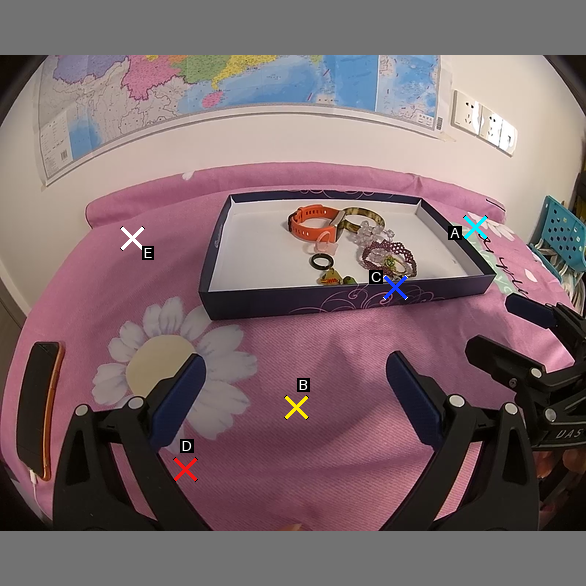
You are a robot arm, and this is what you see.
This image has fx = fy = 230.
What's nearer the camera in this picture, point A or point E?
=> point E
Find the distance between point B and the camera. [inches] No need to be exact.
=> 5
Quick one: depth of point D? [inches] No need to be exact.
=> 4
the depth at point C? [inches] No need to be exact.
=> 6
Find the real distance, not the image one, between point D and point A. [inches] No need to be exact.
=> 20
